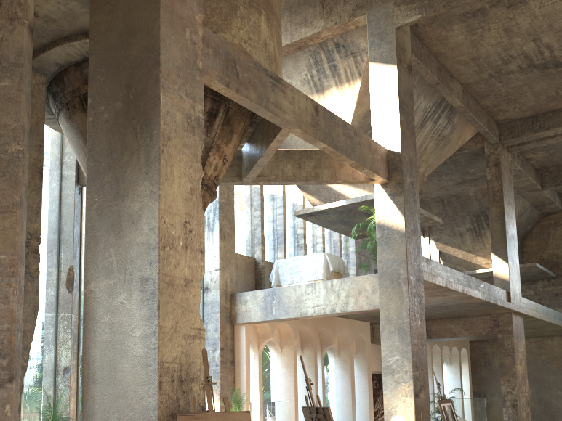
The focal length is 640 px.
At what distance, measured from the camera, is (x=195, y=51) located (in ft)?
22.5

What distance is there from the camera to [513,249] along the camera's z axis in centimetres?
1869

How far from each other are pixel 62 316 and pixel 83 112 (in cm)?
393

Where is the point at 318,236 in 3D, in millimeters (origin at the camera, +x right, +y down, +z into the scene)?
(1065, 770, 18453)

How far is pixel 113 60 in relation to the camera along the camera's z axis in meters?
6.85

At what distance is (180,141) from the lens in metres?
6.41

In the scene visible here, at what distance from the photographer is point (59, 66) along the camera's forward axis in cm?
939

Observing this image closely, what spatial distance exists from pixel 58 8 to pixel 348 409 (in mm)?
13273

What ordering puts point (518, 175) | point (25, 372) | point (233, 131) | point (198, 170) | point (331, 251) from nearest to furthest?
point (198, 170), point (25, 372), point (233, 131), point (331, 251), point (518, 175)

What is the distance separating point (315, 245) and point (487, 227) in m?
8.93

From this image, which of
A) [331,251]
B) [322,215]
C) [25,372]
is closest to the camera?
[25,372]

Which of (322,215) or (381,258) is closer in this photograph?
(381,258)

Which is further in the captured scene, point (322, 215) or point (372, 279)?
point (322, 215)

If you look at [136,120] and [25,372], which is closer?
[136,120]

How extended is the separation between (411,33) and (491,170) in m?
6.24

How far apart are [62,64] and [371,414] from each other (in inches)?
532

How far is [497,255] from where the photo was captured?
1825 cm

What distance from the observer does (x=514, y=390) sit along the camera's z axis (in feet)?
56.0

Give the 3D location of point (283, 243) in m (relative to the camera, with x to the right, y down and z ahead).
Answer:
(0.06, 0.87, 16.70)

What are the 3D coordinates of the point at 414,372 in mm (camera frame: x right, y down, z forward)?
(2441, 2930, 11369)

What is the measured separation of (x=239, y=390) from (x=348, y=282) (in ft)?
12.0

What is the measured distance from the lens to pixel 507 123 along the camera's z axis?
62.5 feet

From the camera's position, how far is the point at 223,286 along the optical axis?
14.5 meters
